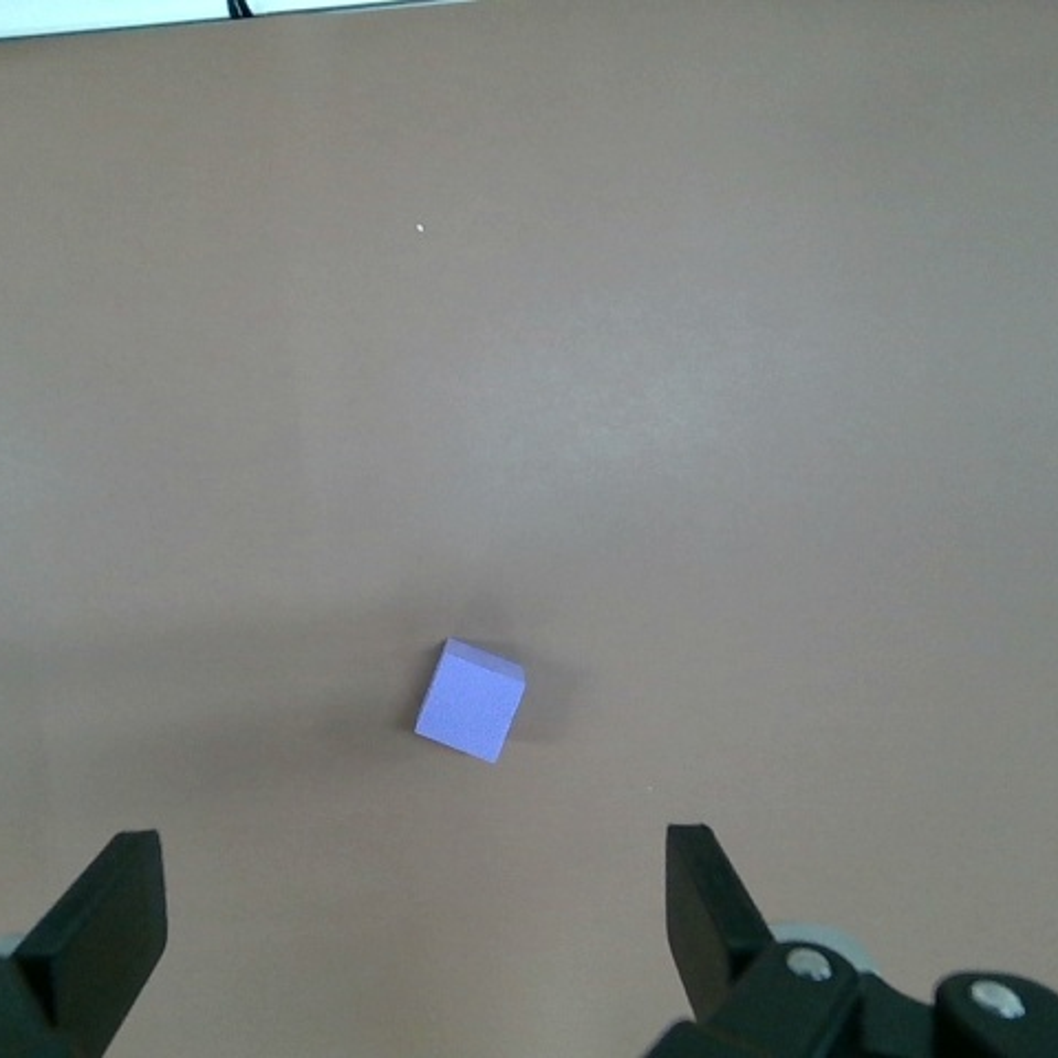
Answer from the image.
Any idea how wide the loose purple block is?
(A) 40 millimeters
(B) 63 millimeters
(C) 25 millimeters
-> B
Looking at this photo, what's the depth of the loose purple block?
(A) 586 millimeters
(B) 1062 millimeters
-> A
